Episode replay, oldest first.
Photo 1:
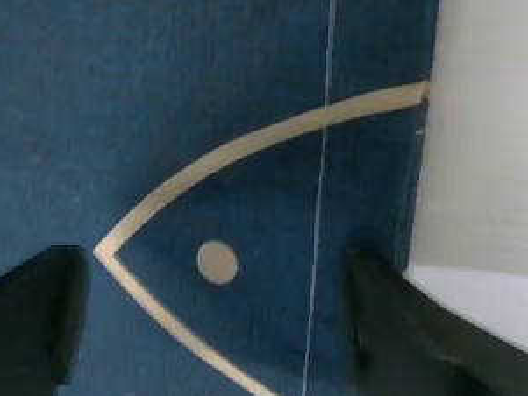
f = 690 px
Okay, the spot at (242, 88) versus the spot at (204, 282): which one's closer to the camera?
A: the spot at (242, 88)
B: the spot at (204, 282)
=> A
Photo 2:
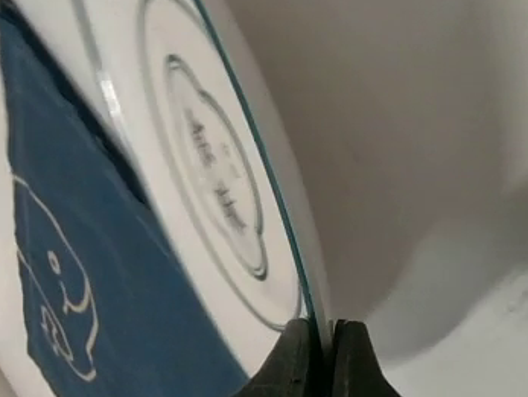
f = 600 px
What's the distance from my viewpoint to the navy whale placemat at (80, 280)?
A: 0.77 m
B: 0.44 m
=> B
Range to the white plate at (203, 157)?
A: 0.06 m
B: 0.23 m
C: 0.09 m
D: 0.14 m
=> B
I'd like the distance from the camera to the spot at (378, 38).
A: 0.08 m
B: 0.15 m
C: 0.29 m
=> B
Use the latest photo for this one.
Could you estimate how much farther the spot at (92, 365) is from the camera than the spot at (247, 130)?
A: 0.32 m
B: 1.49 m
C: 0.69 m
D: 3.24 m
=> A
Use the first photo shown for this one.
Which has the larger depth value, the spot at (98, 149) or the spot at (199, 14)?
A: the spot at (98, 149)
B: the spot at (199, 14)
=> A
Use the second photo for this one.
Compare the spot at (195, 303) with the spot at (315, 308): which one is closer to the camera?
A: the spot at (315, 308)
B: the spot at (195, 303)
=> A
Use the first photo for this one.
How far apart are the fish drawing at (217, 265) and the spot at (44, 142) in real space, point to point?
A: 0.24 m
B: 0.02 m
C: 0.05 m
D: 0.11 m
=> C
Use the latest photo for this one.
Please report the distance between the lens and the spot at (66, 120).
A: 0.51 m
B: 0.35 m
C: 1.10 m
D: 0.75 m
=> B
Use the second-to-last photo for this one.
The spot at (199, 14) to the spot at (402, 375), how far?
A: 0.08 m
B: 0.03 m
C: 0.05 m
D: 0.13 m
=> A
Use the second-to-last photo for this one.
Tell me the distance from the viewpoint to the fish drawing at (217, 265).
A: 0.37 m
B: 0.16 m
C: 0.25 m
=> B
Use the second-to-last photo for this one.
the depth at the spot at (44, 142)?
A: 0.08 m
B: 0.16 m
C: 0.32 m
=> B
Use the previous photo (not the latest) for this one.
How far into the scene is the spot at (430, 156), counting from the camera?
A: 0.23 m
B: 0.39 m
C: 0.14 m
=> C
